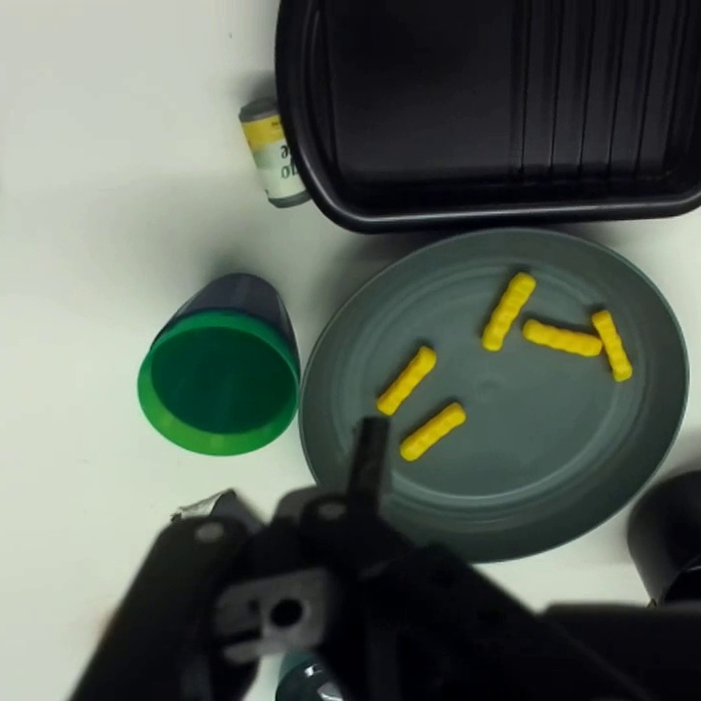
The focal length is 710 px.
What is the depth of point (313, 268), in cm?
43.9
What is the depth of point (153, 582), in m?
0.099
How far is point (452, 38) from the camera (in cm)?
37.9
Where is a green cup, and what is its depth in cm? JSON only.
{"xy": [219, 440], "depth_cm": 39.3}
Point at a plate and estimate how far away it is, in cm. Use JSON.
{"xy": [504, 487], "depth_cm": 52.5}
